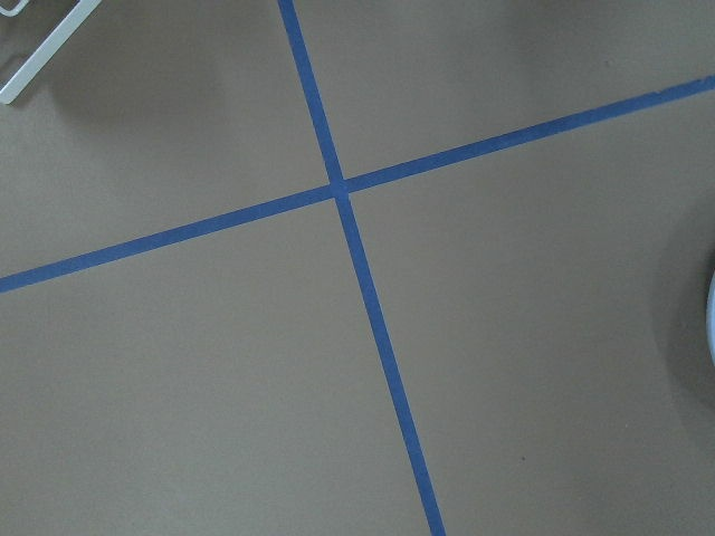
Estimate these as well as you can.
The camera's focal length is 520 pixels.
[request] Quick check: how far is pixel column 333, row 308 from pixel column 578, row 427, in m? Roughly is fine.
[reply] 0.19 meters
[request] what is distance of pixel column 446, row 54 to the camera
Use m. Roughly is fine.
[reply] 0.36 meters
[request] What's the z-distance of pixel column 283, row 467 from the camera, in m? Roughly is fine.
[reply] 0.36 meters
